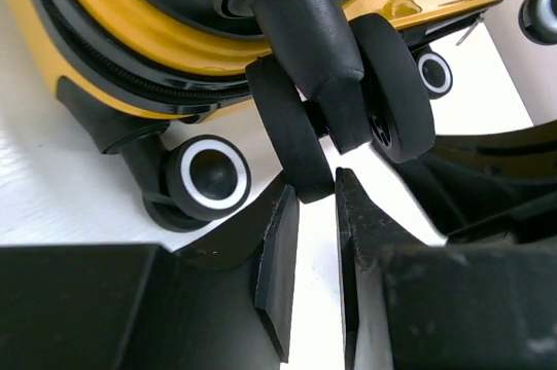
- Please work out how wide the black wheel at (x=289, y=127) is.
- It measures about 1.3 cm.
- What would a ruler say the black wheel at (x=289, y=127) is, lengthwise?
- 4.7 cm.
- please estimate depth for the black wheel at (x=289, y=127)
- Approximately 12.0 cm.
